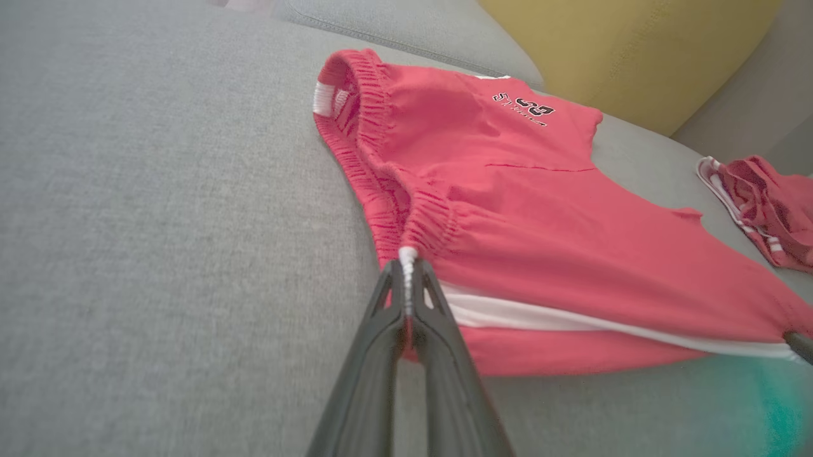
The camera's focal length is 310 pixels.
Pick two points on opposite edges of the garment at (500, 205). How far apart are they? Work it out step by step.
Physical size: about 25.8 cm
Edge pixels: (336, 53), (669, 362)
Size in pixels = sqrt((669 - 336)^2 + (362 - 53)^2) = 454 px
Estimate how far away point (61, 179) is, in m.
0.137
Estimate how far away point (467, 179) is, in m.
0.193
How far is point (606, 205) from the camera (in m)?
0.245
